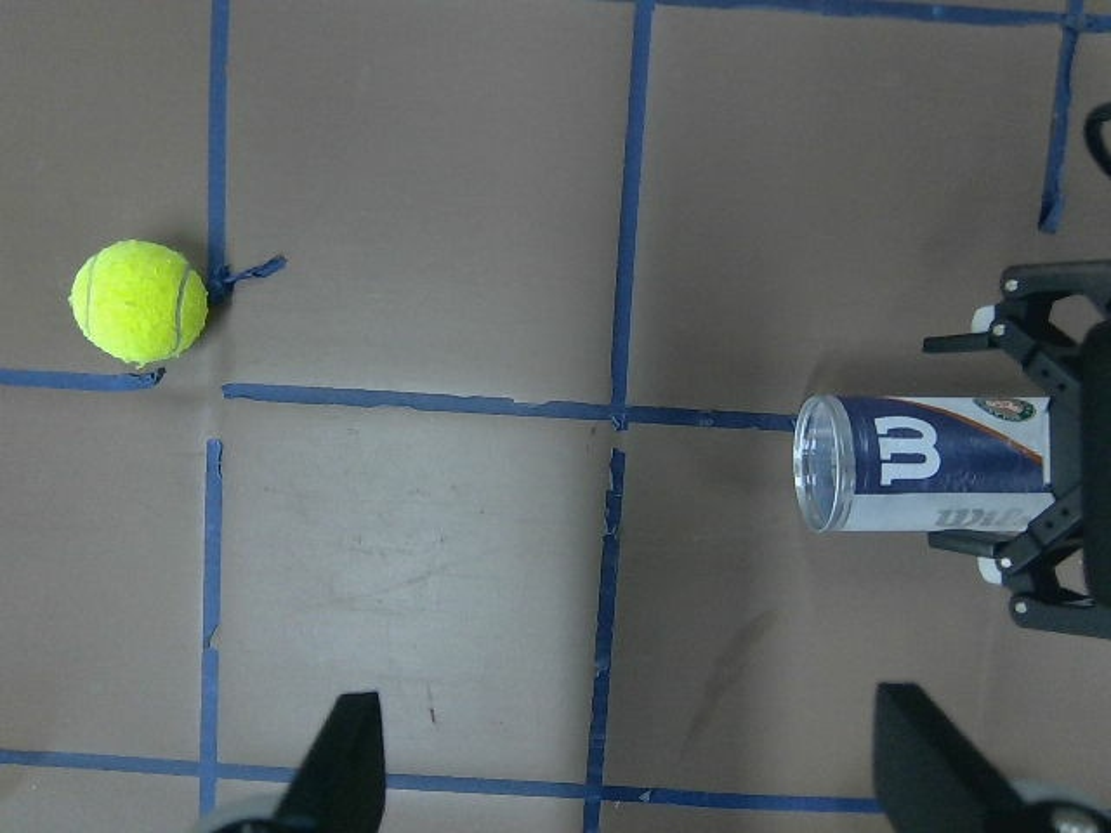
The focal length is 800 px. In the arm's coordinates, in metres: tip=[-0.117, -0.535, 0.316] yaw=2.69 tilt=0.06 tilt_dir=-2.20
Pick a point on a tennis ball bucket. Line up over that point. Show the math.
Tennis ball bucket: at (886, 464)
Where the gripper would land: (580, 484)
Gap right in the picture ≈ 0.150 m
Gap up in the picture ≈ 0.018 m
Picture right, in the arm's axes = (cos(yaw), sin(yaw)) = (cos(2.69), sin(2.69)) = (-0.900, 0.436)
Picture up, in the arm's axes = (-sin(yaw), cos(yaw)) = (-0.436, -0.900)
Move = gap right * picture right + gap up * picture up = 0.150 * (-0.900, 0.436) + 0.018 * (-0.436, -0.900) = (-0.143, 0.049) m
New position = tip + move = (-0.117, -0.535) + (-0.143, 0.049) = (-0.260, -0.486) m
Length of the move = sqrt((-0.143)^2 + 0.049^2) = 0.151 m
Lined up before moving (within 0.02 m)? 0.151 >= 0.02, so no
